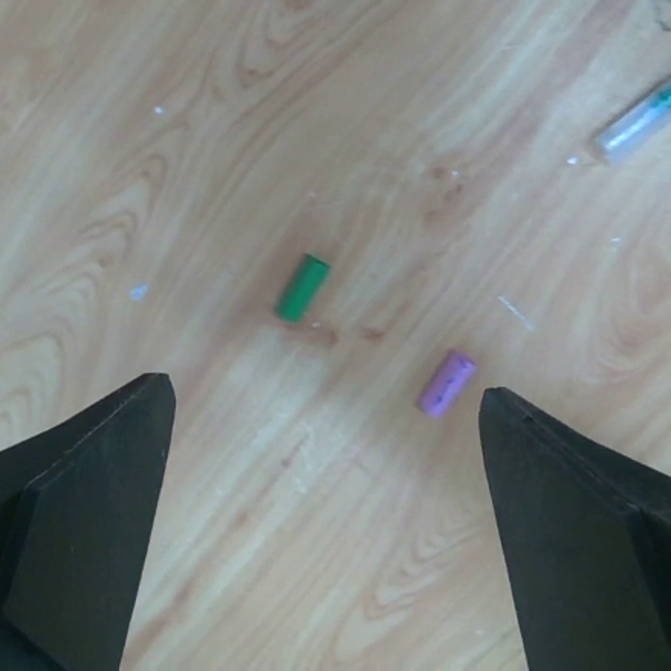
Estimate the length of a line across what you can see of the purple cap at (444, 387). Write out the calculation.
Physical size ≈ 3.2 cm
Endpoints: (427, 413), (466, 356)
Size in pixels = √((466 - 427)² + (413 - 356)²) = 69 px
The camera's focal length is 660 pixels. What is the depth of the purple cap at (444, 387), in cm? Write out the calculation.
Distance = focal length × physical size / size in pixels = 660 × 3.2 / 69 = 30.6 cm
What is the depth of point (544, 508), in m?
0.104
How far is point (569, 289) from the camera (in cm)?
29.7
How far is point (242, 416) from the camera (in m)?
0.318
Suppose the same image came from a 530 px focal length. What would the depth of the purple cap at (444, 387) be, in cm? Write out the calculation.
Distance = focal length × physical size / size in pixels = 530 × 3.2 / 69 = 24.6 cm
